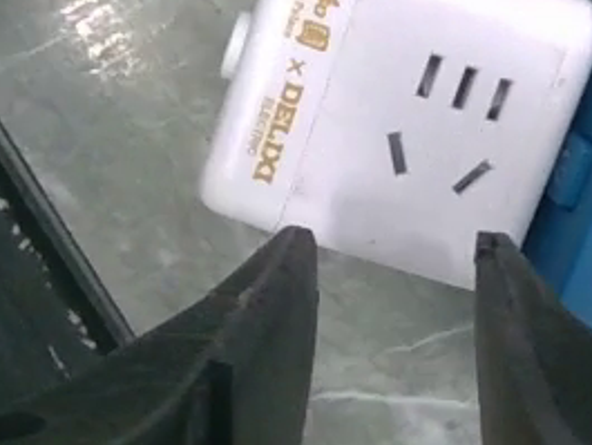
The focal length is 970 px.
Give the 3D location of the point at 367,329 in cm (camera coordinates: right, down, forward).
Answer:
(1.8, 2.5, 23.7)

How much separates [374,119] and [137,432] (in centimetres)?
9.6

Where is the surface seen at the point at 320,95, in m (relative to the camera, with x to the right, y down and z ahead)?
(0.004, -0.021, 0.161)

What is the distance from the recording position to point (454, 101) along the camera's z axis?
0.16 meters

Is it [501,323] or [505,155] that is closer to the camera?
[501,323]

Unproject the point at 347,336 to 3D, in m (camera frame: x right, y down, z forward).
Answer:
(0.013, 0.027, 0.238)

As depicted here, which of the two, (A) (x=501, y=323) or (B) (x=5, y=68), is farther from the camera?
(B) (x=5, y=68)

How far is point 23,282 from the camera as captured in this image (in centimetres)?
23.9

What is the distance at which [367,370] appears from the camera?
0.24m

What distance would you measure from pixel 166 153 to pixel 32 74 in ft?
0.11

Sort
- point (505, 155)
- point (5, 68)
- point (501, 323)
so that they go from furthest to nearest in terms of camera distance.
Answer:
point (5, 68) > point (505, 155) > point (501, 323)

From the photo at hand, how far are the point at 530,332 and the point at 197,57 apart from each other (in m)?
0.14

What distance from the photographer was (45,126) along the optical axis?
0.753 ft

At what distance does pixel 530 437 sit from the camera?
74 millimetres

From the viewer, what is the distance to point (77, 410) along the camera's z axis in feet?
0.27

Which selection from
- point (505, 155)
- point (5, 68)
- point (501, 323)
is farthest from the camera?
point (5, 68)

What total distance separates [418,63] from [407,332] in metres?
0.09

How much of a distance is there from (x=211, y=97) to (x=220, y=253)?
0.04m

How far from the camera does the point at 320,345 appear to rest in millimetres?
239

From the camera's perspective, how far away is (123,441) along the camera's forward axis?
0.07m

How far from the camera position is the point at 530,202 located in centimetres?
16.6
